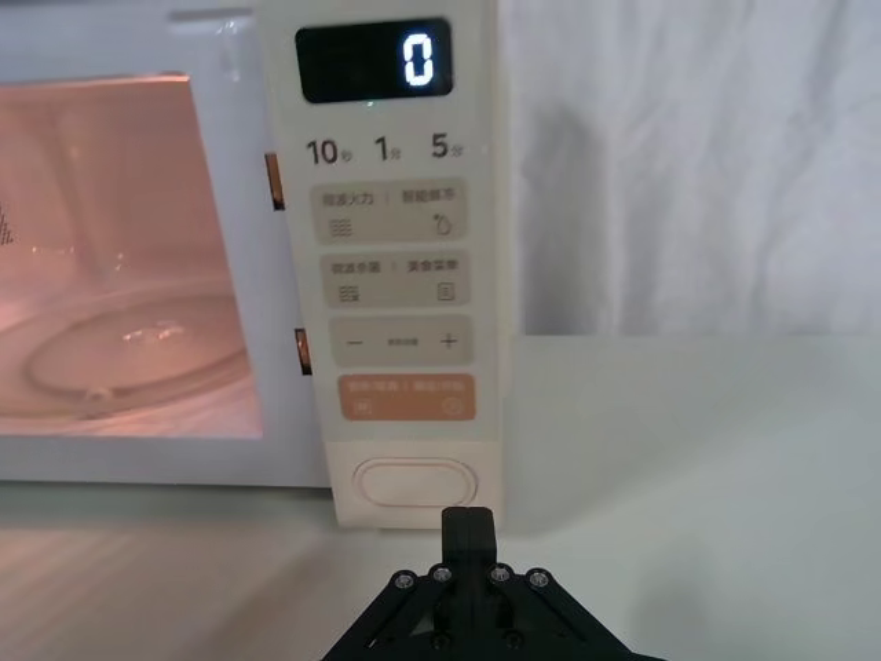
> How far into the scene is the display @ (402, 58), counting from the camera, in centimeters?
18.0 centimeters
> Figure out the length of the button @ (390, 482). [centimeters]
5.8 centimeters
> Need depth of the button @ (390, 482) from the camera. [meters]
0.254 meters
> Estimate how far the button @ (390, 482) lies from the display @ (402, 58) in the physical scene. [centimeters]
17.8 centimeters
